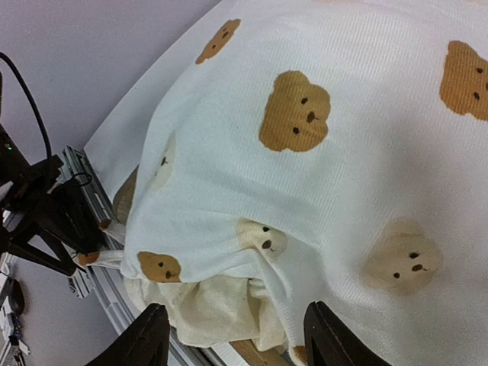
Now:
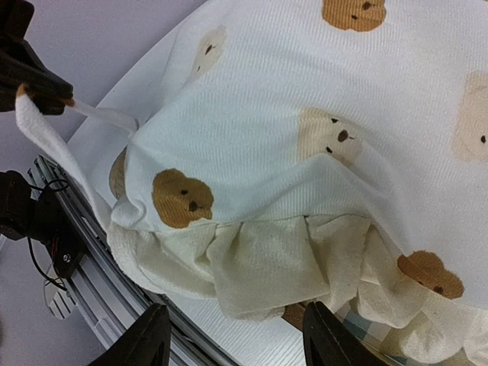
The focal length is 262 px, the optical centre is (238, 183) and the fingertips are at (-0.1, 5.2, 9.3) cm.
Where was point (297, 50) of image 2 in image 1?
[231, 174]
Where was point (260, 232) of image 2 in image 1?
[213, 286]
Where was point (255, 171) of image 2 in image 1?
[206, 254]
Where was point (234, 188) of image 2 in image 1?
[193, 262]
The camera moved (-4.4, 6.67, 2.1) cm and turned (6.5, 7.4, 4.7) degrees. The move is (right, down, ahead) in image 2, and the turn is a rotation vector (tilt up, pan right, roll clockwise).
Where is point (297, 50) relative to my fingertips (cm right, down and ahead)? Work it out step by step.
Match in image 1: (231, 174)
Lens distortion: too large to triangulate
Depth ≈ 9.9 cm
Right of the camera ≈ 2.5 cm
Down from the camera ≈ -5.6 cm
Offset = (right, down, depth) − fingertips = (2.5, -5.6, 9.9) − (-0.1, 5.2, 9.3) = (2.6, -10.8, 0.6) cm
Would the fingertips close on that exact spot? no
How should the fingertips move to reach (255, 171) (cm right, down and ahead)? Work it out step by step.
Match in image 1: (206, 254)
Lens distortion: small
Without the rotation = (206, 254) rotated by (-6.5, -7.4, -4.7) degrees = (177, 293)
Disparity in y = 293 − 171 = 122 px
Pixels from centre = 293 − 183 = 110 px
Depth = (focal length × move down − pixels from centre × move ahead) ÷ disparity = (262 × 6.67 − 110 × 2.1) ÷ 122 = (1747.54 − 231) ÷ 122 = 1516.54 ÷ 122 = 12.4 cm
Right of the camera = (x − centre x) × depth ÷ focal length = (255 − 238) × 12.4 ÷ 262 = 0.8 cm
Down from the camera = (y − centre y) × depth ÷ focal length = (171 − 183) × 12.4 ÷ 262 = -0.6 cm
Offset = (right, down, depth) − fingertips = (0.8, -0.6, 12.4) − (-0.1, 5.2, 9.3) = (0.9, -5.8, 3.1) cm
Would the fingertips close on that exact spot? no
